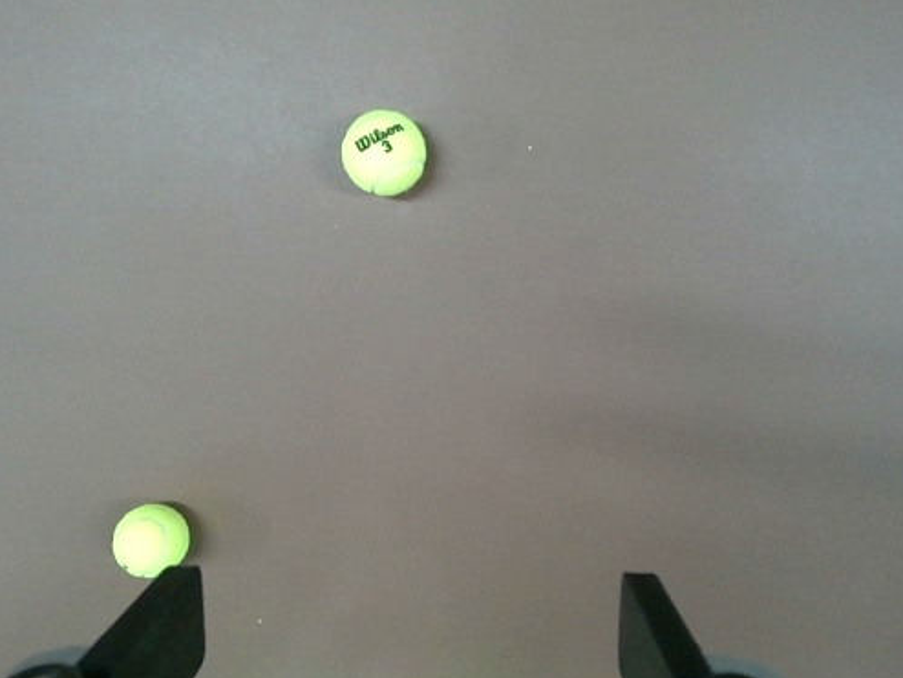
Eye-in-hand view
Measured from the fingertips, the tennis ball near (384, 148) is 45.0 cm away.
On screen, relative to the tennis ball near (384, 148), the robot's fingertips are lower.
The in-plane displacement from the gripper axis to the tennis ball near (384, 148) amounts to 4.7 cm left and 18.0 cm up.
